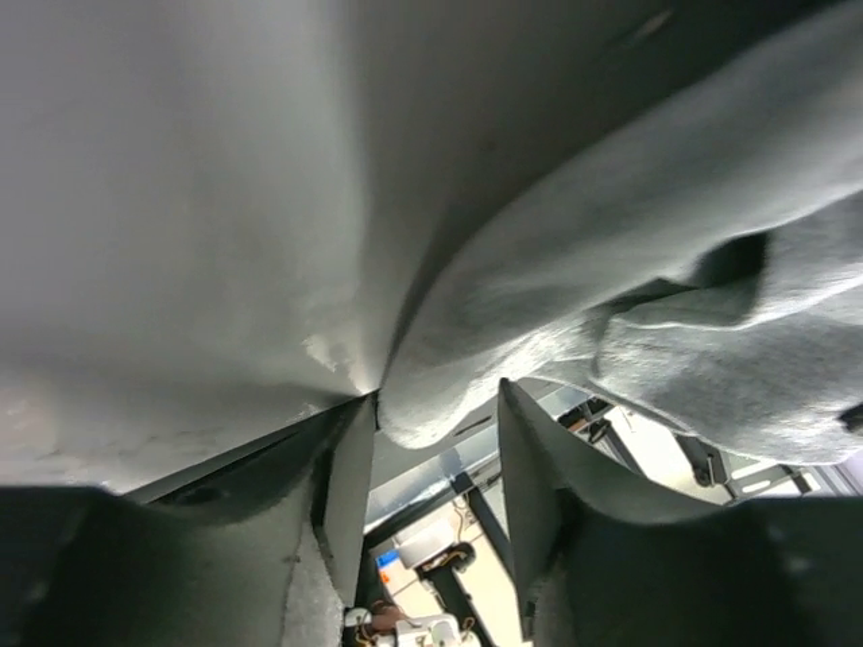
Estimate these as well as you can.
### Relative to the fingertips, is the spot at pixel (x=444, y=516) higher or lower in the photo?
lower

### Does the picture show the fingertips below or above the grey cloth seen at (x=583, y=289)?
below

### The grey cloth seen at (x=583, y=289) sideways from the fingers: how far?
26mm right

